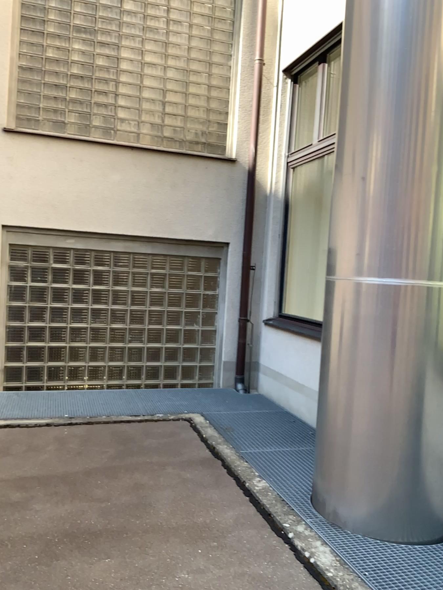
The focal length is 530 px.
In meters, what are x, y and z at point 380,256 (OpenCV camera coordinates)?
(0.81, -0.20, 2.70)

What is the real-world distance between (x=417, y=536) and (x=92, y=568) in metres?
1.60

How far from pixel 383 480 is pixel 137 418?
8.08 feet

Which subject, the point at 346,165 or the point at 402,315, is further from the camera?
the point at 346,165

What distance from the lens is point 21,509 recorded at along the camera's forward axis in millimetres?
2913

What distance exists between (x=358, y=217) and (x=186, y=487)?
192 cm

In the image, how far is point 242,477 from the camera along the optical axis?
3.43 meters

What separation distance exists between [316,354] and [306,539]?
95.9 inches

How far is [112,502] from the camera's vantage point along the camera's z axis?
9.99 feet

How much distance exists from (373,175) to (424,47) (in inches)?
25.6

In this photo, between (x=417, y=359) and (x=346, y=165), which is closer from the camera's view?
(x=417, y=359)

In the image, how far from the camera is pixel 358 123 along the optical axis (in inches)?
108

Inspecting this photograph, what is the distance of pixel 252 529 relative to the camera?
9.15 feet

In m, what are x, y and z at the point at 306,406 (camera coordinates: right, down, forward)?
(0.80, 1.04, 4.94)

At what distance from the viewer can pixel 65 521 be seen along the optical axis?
2798 millimetres

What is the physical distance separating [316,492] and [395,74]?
7.57 feet

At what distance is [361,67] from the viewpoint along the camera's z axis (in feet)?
9.04

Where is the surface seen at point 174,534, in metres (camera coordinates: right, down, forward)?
(-0.24, 1.23, 2.72)

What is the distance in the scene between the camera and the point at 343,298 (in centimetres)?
281

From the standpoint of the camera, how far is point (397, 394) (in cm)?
267
